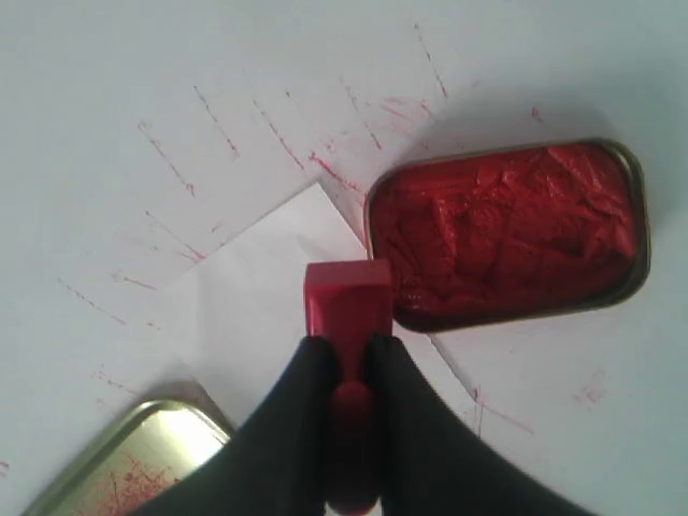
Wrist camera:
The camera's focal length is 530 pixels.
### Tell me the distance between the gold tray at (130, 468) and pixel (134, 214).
12.7 cm

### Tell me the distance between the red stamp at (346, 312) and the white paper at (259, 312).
16.3 cm

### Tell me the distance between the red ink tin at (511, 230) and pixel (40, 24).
24.6 cm

